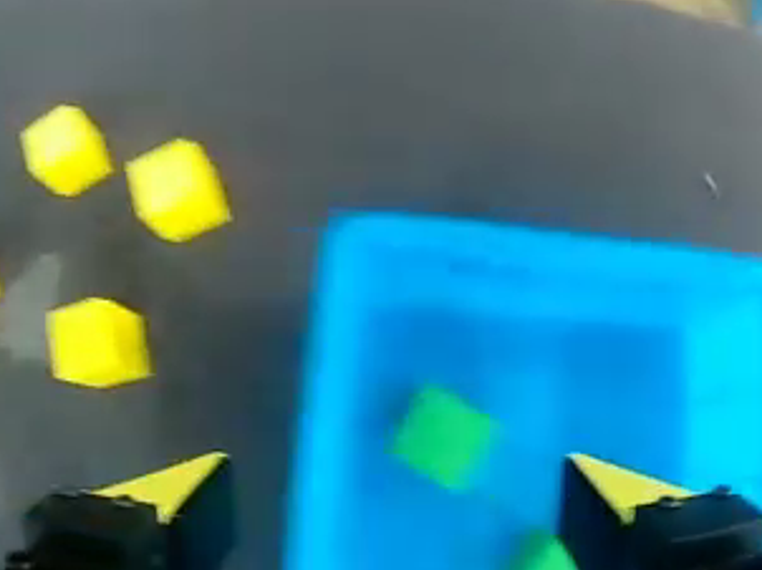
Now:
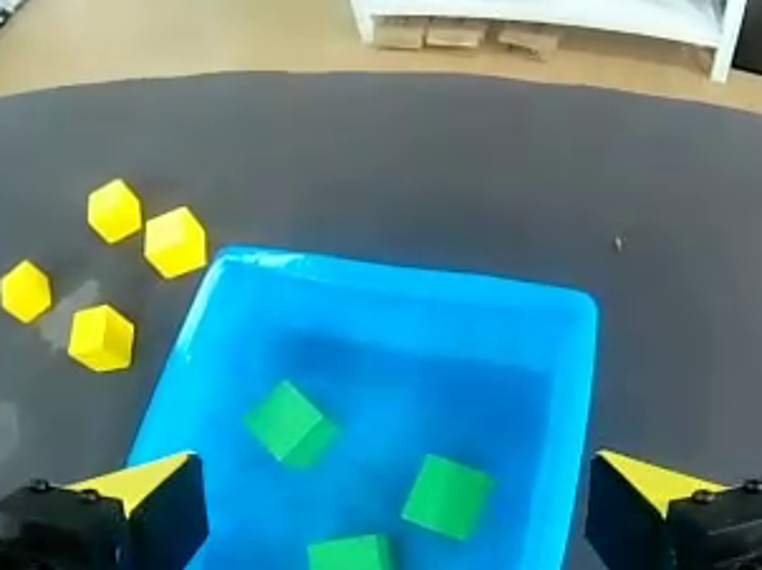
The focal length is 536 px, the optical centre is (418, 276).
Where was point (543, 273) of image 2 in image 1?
[645, 214]
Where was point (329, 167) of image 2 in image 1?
[369, 80]
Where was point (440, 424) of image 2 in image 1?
[580, 393]
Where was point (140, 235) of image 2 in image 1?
[116, 184]
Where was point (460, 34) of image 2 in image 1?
out of view
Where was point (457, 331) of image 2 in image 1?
[618, 297]
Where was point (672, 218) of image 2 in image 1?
[742, 156]
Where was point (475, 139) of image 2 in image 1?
[541, 54]
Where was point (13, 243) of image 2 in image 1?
out of view
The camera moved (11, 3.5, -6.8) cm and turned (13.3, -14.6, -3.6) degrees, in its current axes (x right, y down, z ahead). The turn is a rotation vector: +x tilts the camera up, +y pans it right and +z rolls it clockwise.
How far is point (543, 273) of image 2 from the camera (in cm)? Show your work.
Same point in image 1: (645, 214)
Lens distortion: too large to triangulate
Depth ≈ 28.7 cm
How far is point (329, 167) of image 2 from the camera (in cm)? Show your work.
Same point in image 1: (369, 80)
Lens distortion: too large to triangulate
Depth ≈ 35.3 cm
